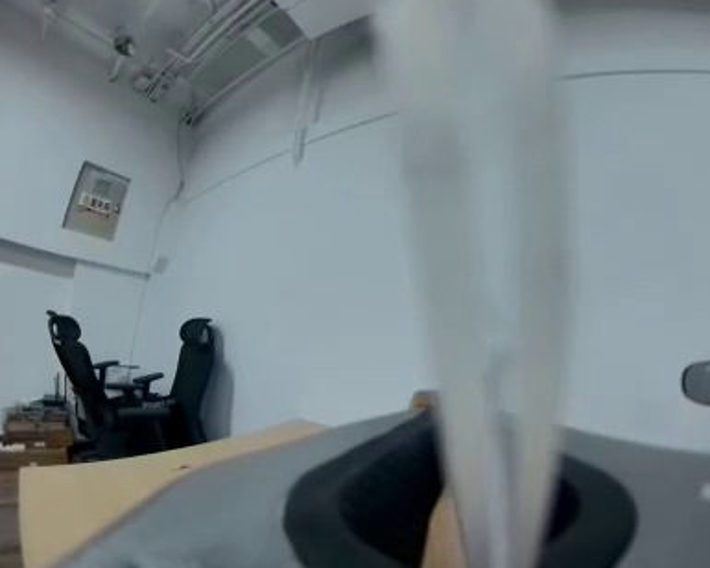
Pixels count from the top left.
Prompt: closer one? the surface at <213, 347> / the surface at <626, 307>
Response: the surface at <626, 307>

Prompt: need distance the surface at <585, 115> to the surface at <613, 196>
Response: 338 mm

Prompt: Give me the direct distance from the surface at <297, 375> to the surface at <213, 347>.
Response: 605 mm

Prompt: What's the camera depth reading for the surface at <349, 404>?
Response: 1020 mm

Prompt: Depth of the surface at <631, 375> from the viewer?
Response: 484 mm

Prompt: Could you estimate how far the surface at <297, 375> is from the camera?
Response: 1205 mm

